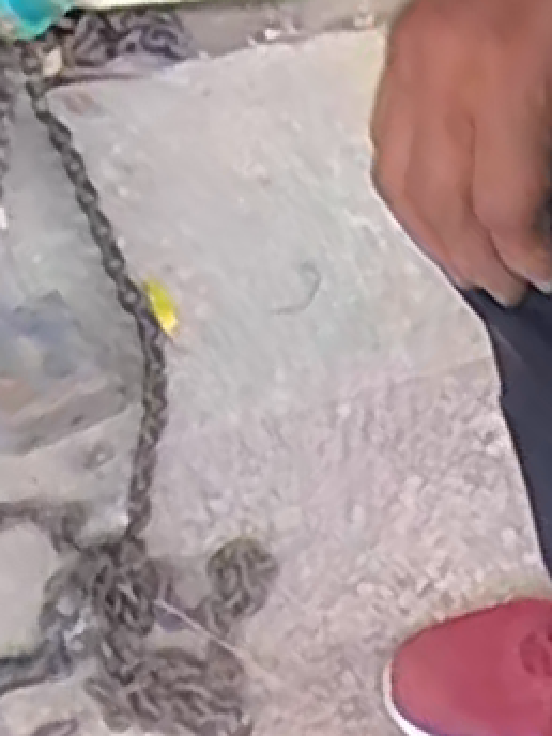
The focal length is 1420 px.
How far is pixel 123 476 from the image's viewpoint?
0.998 meters

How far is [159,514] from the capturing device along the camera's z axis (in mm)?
977

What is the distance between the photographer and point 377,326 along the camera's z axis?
1112 mm

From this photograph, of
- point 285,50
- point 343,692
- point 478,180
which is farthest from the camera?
point 285,50

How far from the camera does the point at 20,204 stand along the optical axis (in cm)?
114.7

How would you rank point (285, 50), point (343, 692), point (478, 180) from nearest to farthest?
point (478, 180) → point (343, 692) → point (285, 50)

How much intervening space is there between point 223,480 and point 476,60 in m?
0.552

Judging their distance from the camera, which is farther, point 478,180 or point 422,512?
point 422,512

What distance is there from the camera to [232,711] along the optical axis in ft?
2.920

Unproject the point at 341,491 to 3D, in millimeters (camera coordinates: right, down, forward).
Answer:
(46, 87, 1007)

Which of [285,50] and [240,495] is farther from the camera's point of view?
[285,50]

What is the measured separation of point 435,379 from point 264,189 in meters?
0.239

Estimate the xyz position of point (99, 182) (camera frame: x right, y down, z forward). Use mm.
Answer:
(-146, -153, 1180)

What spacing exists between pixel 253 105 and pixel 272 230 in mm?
153

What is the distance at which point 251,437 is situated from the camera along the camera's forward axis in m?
1.029

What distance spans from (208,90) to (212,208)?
5.40 inches

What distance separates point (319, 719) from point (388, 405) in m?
0.257

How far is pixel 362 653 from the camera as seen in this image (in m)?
0.934

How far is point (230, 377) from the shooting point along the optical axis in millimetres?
1053

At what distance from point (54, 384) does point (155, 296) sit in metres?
0.146

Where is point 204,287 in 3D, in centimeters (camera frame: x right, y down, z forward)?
(-5.6, -6.2, 111.2)

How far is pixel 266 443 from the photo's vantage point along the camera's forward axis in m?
1.026
